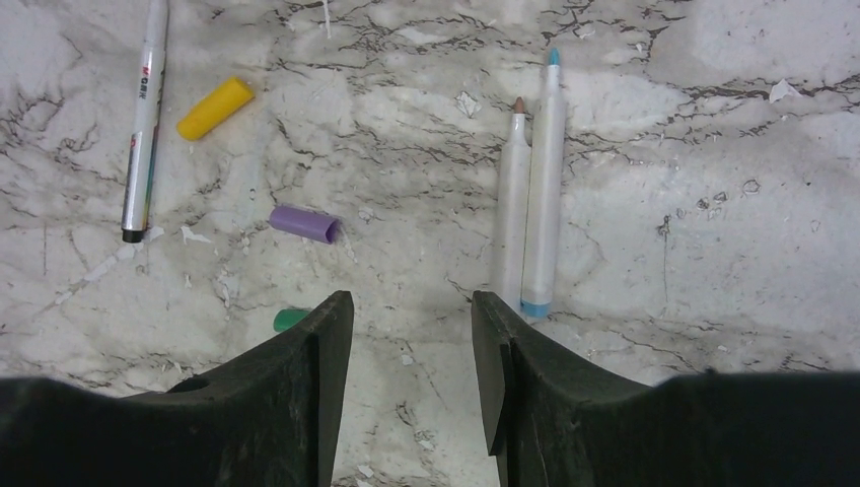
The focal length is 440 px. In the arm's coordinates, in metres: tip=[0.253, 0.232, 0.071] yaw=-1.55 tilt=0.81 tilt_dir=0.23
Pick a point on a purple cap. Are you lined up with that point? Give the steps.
Purple cap: pixel (305, 223)
Going straight down, the gripper lands at: (444, 274)
Gap right in the image: about -0.064 m
Gap up in the image: about 0.024 m
Image right, in the arm's axes = (cos(yaw), sin(yaw)) = (cos(-1.55), sin(-1.55)) = (0.021, -1.000)
Image up, in the arm's axes = (-sin(yaw), cos(yaw)) = (1.000, 0.021)
Move = gap right * image right + gap up * image up = -0.064 * (0.021, -1.000) + 0.024 * (1.000, 0.021) = (0.023, 0.065) m
Goal = tip + move = (0.253, 0.232) + (0.023, 0.065) = (0.276, 0.297) m
Distance to move = sqrt(0.023^2 + 0.065^2) = 0.069 m
Lined up (within 0.02 m)? 0.069 >= 0.02, so no
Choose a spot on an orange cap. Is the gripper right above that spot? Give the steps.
Orange cap: pixel (231, 95)
Going straight down, the gripper lands at: (444, 274)
Gap right in the image: about -0.098 m
Gap up in the image: about 0.084 m
Image right, in the arm's axes = (cos(yaw), sin(yaw)) = (cos(-1.55), sin(-1.55)) = (0.021, -1.000)
Image up, in the arm's axes = (-sin(yaw), cos(yaw)) = (1.000, 0.021)
Move = gap right * image right + gap up * image up = -0.098 * (0.021, -1.000) + 0.084 * (1.000, 0.021) = (0.082, 0.100) m
Goal = tip + move = (0.253, 0.232) + (0.082, 0.100) = (0.335, 0.332) m
Distance to move = sqrt(0.082^2 + 0.100^2) = 0.129 m
Lined up (within 0.02 m)? 0.129 >= 0.02, so no
